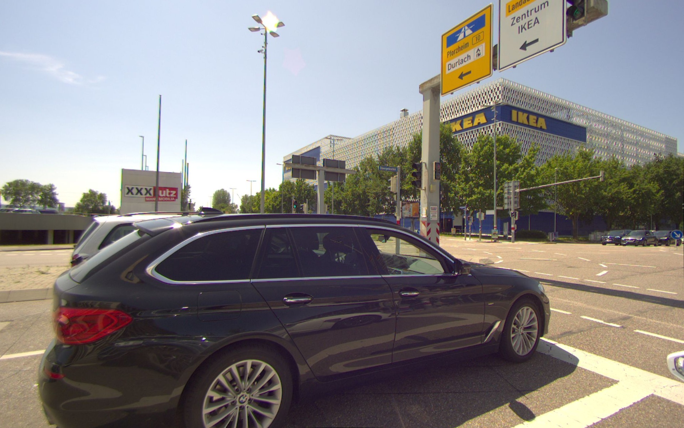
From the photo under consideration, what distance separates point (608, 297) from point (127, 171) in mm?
36324

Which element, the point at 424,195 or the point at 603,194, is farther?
the point at 603,194

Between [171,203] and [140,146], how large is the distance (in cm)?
2865

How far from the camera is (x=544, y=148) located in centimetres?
7501

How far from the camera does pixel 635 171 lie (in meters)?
67.9

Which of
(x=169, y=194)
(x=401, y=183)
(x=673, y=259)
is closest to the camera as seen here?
(x=673, y=259)

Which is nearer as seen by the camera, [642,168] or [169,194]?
[169,194]

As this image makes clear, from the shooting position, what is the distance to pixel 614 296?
6.76m

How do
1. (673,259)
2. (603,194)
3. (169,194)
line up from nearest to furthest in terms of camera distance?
(673,259) → (169,194) → (603,194)

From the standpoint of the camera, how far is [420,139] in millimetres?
11536

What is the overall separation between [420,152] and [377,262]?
26.0 ft

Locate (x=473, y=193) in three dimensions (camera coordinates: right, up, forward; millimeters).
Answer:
(18551, 3181, 50561)

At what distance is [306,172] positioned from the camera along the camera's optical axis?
2829cm

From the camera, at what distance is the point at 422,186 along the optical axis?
11402 mm

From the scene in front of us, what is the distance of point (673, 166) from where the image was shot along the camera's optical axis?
73.1 metres

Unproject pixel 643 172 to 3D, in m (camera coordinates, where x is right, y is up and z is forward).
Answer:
(57.57, 8.25, 67.63)

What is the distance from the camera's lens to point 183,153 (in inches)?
1738

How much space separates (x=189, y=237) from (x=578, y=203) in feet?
201

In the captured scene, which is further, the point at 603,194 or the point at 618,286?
the point at 603,194

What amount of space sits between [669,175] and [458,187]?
145 feet

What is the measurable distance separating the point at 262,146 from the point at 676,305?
21.3m

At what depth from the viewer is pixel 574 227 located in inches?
2656

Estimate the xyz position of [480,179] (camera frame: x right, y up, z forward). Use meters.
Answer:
(21.18, 5.53, 54.55)
